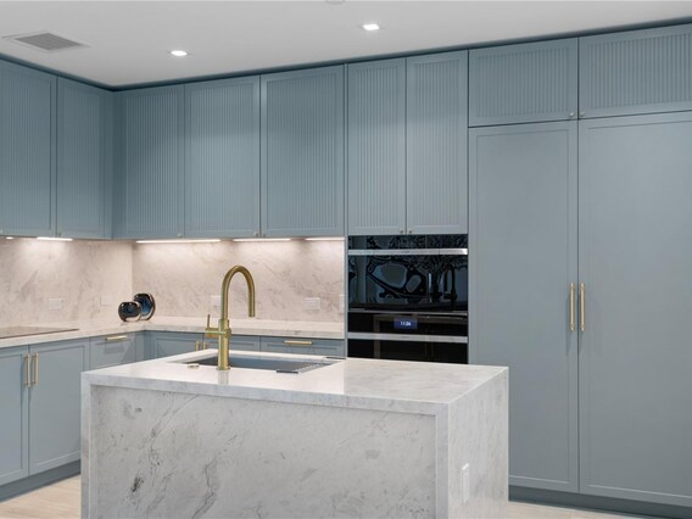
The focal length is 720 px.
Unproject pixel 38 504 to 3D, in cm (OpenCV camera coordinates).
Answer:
(-174, 139, 406)

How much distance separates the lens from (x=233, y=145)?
4927mm

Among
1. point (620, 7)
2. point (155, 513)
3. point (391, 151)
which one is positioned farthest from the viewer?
point (391, 151)

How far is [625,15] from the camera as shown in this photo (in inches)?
145

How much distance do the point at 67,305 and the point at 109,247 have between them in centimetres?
60

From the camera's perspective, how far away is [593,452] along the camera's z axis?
390cm

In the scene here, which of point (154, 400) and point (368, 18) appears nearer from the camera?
point (154, 400)

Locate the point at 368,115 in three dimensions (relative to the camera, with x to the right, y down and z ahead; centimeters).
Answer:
(14, -90, 449)

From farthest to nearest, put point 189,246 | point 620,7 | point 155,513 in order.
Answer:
point 189,246 → point 620,7 → point 155,513

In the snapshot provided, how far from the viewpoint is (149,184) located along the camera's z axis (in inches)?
206

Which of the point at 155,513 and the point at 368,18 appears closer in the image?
the point at 155,513

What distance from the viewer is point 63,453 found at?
448cm

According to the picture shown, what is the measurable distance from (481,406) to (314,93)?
106 inches

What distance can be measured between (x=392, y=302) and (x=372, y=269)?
24cm

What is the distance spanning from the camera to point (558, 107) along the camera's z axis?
4.00m

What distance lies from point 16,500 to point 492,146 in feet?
11.2

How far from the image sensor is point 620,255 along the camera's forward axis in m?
3.86

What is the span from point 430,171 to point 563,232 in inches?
33.8

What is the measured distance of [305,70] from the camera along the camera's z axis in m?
4.70

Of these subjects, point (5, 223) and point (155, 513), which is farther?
point (5, 223)

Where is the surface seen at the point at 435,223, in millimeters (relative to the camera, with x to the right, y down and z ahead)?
(535, -215, 4278)

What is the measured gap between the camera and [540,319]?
159 inches

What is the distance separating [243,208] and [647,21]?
2.71 m
